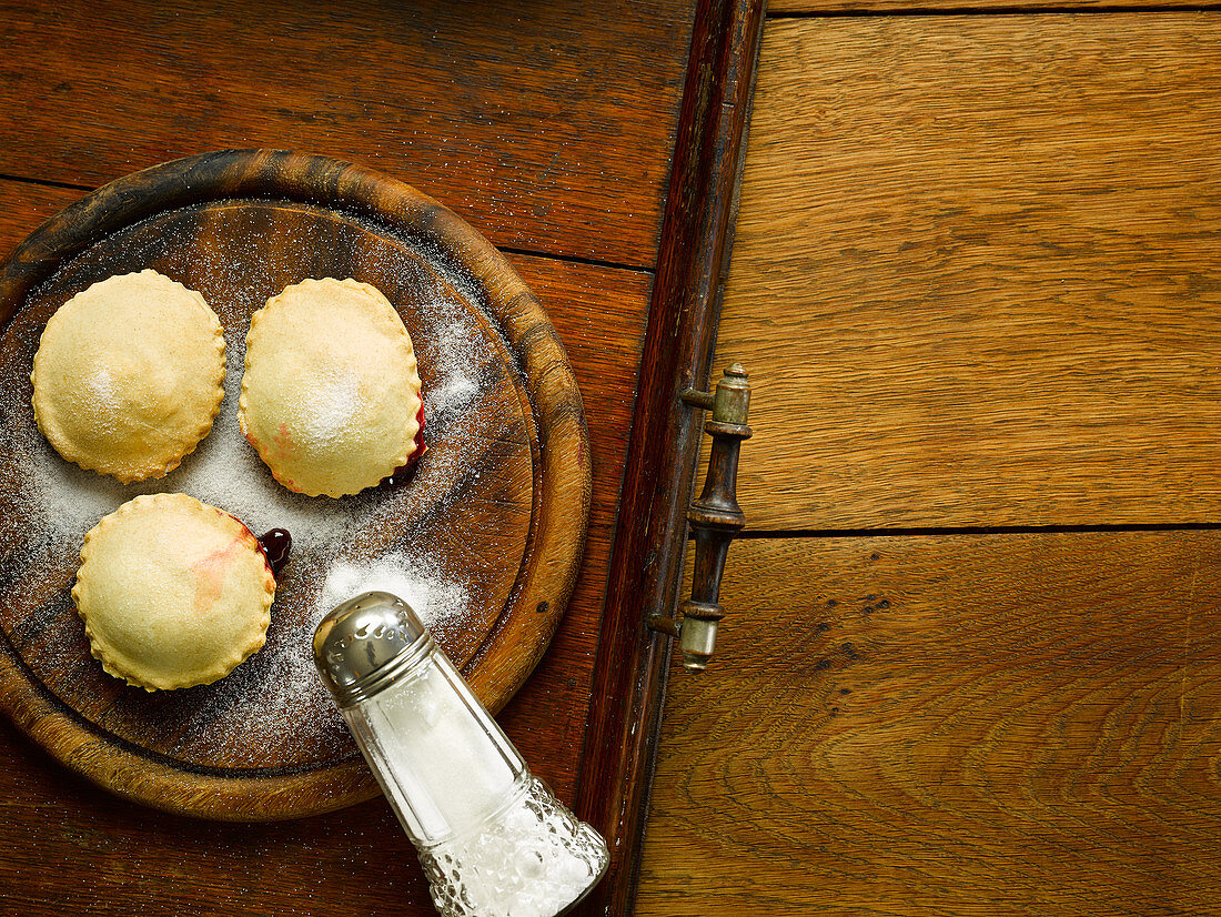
How far off is the brass drawer handle from whoever took this picture (cm)? Answer in JSON.
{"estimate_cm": 37.7}
How far would I have to move to get from the pale pastry near (x=331, y=389) to the brass drawer handle near (x=712, y=519) in a straight line (cm)? Answer in JSON.
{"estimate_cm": 15.3}
Between the spot at pixel (x=335, y=242) and the metal shaker lid near (x=369, y=646), how far is it (cm)? Answer in JSON.
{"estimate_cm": 16.3}
Estimate how far from the lens the spot at pixel (x=402, y=310) is. Report lengths in cm. Answer in JSON.
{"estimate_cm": 45.2}
Give me the direct distance from the spot at pixel (x=402, y=310) to the spot at pixel (x=694, y=271). Report lengths in cm. Answer in JSON.
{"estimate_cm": 11.4}
How far into the scene is the spot at pixel (x=335, y=242), counting from the camera (cm)? Answer in JSON.
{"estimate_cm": 45.2}
Check whether the distance from the camera to the metal shaker lid is below 80 cm. Answer in JSON.
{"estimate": true}
Estimate the camera's range to the pale pastry near (x=331, y=389). Report lengths in cm. Answer in JSON.
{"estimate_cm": 43.1}
